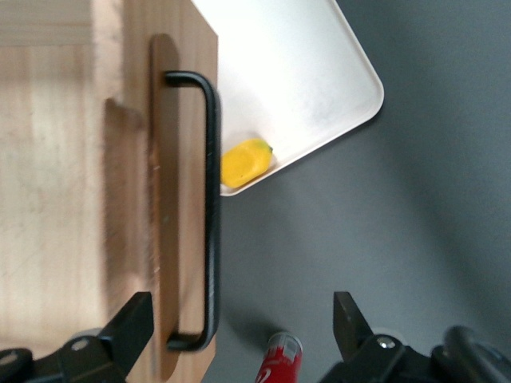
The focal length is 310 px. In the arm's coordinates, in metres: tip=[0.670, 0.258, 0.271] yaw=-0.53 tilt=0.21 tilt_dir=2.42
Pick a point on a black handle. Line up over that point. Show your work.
Black handle: at (180, 342)
Going straight down, the gripper lands at: (294, 211)
Gap right in the image ≈ -0.043 m
Gap up in the image ≈ -0.039 m
Image right, in the arm's axes = (cos(yaw), sin(yaw)) = (cos(-0.53), sin(-0.53)) = (0.863, -0.506)
Image up, in the arm's axes = (-sin(yaw), cos(yaw)) = (0.506, 0.863)
Move = gap right * image right + gap up * image up = -0.043 * (0.863, -0.506) + (-0.039) * (0.506, 0.863) = (-0.057, -0.012) m
Target = tip + move = (0.670, 0.258) + (-0.057, -0.012) = (0.613, 0.246) m
Distance to move = sqrt((-0.057)^2 + (-0.012)^2) = 0.058 m
Lined up already (within 0.02 m)? 0.058 >= 0.02, so no
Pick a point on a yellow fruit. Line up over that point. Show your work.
Yellow fruit: at (249, 159)
Going straight down, the gripper lands at: (294, 211)
Gap right in the image ≈ -0.052 m
Gap up in the image ≈ 0.074 m
Image right, in the arm's axes = (cos(yaw), sin(yaw)) = (cos(-0.53), sin(-0.53)) = (0.863, -0.506)
Image up, in the arm's axes = (-sin(yaw), cos(yaw)) = (0.506, 0.863)
Move = gap right * image right + gap up * image up = -0.052 * (0.863, -0.506) + 0.074 * (0.506, 0.863) = (-0.007, 0.090) m
Target = tip + move = (0.670, 0.258) + (-0.007, 0.090) = (0.663, 0.348) m
Distance to move = sqrt((-0.007)^2 + 0.090^2) = 0.090 m
Lined up already (within 0.02 m)? 0.090 >= 0.02, so no
